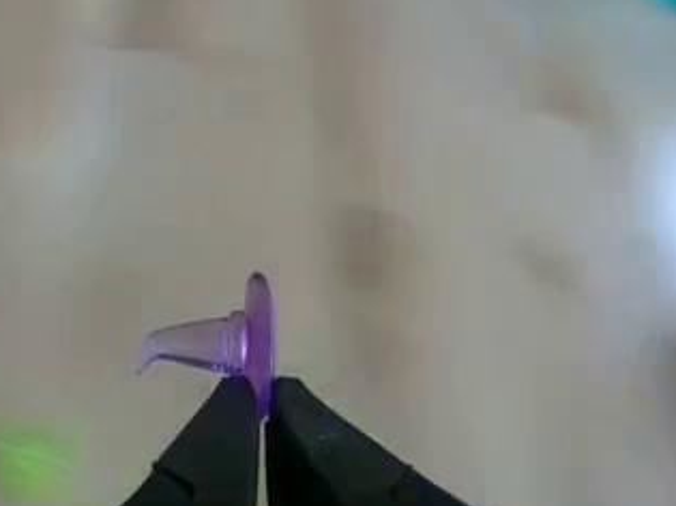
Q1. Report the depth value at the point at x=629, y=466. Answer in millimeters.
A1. Roughly 229mm from the viewpoint.

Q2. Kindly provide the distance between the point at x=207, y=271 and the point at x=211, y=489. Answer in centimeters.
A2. Close to 15.5cm.

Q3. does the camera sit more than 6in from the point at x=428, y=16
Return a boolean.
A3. True

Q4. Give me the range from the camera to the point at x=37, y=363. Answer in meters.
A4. Looks like 0.189m.

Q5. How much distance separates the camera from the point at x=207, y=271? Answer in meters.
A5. I'd say 0.219m.

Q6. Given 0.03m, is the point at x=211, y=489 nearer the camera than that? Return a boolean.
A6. False

